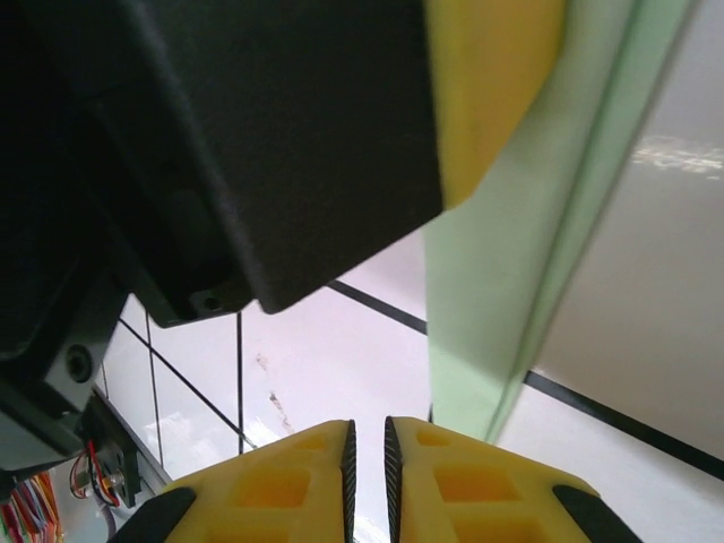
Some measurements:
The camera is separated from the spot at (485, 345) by 11.2cm.
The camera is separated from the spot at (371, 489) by 15.6cm.
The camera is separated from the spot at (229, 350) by 20.5cm.
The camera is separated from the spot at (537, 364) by 10.4cm.
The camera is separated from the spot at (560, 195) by 9.2cm.
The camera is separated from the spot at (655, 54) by 7.6cm.
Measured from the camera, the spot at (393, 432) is 8.4cm away.
